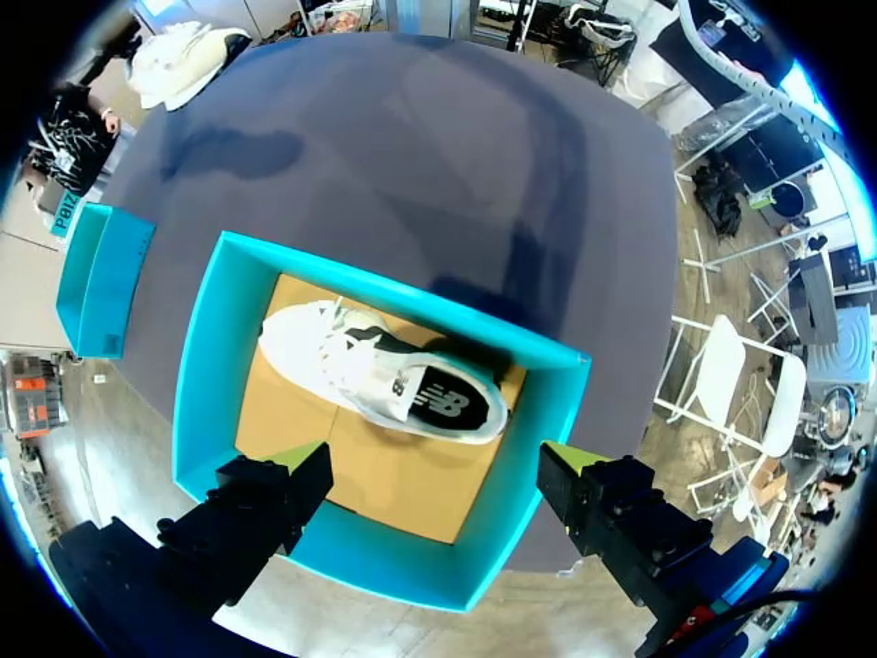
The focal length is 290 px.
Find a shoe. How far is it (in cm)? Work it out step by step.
Location: (339, 352)
Edge pixels: (363, 415), (401, 340)
Size in pixels = sqrt((401 - 363)**2 + (415 - 340)**2) = 84 px
Physical size ~ 8.0 cm
Distance from the camera = focal length * physical size / size in pixels = 290 * 8.0 / 84 = 27.6 cm
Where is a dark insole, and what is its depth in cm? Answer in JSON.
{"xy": [448, 403], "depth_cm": 30.4}
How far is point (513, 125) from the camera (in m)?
0.383
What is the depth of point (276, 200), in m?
0.368
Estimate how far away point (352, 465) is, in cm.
34.3
